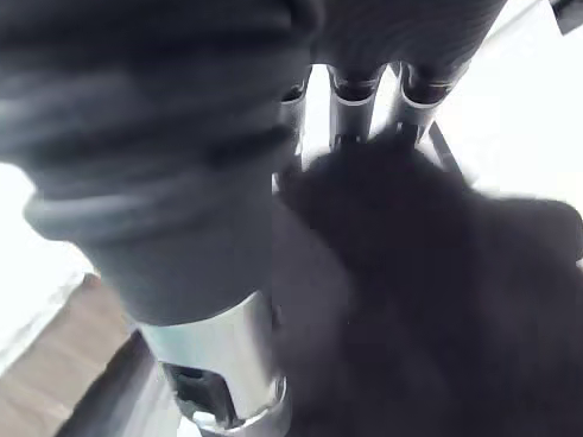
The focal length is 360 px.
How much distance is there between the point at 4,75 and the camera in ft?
0.13

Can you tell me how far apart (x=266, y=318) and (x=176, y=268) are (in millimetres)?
18

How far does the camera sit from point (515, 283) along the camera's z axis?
0.08 m

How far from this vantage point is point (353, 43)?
7.9 centimetres

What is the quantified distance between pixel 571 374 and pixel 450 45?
75mm

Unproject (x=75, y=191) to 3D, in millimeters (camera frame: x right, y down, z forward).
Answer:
(-27, -3, 46)

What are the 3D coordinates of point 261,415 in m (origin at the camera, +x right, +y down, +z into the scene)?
(-0.005, 0.036, 0.063)

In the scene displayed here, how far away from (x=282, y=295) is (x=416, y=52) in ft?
0.21

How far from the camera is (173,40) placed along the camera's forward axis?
0.05m

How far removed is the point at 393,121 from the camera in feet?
0.44

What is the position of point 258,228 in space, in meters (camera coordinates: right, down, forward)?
(-0.005, 0.002, 0.057)

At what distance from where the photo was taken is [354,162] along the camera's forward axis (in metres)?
0.13

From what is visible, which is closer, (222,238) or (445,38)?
(222,238)

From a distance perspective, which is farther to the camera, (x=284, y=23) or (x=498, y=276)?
(x=498, y=276)

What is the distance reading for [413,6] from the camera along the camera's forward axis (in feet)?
0.22

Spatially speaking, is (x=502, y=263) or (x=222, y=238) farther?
(x=502, y=263)

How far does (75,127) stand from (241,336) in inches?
1.46

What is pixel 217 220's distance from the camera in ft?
0.17

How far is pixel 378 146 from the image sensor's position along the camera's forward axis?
0.13 metres

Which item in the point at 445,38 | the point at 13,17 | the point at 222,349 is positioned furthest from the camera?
the point at 445,38

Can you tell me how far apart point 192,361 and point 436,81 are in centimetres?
9.6

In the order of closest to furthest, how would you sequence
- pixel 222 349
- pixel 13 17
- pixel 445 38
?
pixel 13 17 < pixel 222 349 < pixel 445 38

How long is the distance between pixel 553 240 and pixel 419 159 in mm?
46
